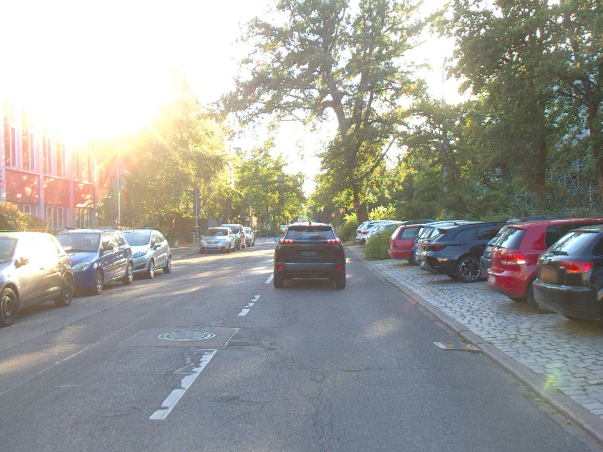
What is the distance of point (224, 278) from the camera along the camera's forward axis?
718 inches

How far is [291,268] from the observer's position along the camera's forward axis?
14896 millimetres

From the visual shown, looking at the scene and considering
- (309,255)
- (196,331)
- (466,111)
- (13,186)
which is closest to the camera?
(196,331)

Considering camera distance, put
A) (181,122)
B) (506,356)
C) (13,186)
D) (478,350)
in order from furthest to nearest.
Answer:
(181,122)
(13,186)
(478,350)
(506,356)

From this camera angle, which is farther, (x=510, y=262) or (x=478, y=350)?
(x=510, y=262)

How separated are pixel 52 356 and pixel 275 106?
3733 cm

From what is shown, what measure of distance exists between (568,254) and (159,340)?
17.9ft

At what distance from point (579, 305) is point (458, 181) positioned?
87.7 ft

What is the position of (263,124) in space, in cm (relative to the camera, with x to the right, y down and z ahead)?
(-250, -639, 4296)

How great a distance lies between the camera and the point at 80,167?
43.3 metres

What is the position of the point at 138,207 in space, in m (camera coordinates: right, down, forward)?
(-10.68, -1.14, 42.98)

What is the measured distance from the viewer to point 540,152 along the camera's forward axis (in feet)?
75.9

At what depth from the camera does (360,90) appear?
44.3 m

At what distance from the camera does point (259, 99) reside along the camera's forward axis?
43885 millimetres

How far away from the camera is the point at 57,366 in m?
6.94

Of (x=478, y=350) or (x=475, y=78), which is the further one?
(x=475, y=78)

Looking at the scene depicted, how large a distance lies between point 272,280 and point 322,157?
103 ft

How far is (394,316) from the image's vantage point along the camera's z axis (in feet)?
35.9

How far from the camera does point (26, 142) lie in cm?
3558

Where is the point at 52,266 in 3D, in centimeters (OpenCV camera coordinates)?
(-480, 74, 1268)

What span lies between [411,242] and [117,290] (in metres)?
11.7

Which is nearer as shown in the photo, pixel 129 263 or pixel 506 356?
pixel 506 356

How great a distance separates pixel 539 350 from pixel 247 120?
122 ft
